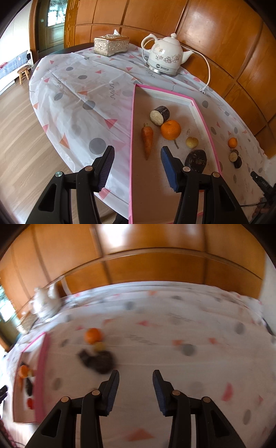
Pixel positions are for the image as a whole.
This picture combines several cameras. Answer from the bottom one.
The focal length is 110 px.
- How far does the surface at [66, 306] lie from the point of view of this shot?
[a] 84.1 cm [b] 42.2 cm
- b
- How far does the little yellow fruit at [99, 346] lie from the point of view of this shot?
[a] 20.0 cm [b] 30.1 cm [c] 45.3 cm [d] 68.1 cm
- a
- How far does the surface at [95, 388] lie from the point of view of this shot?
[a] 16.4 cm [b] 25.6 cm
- a
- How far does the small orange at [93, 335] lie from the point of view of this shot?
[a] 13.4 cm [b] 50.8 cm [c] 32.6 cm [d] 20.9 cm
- d
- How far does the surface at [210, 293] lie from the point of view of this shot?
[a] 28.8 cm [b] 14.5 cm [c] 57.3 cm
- a
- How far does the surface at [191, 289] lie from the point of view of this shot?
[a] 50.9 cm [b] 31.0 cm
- b
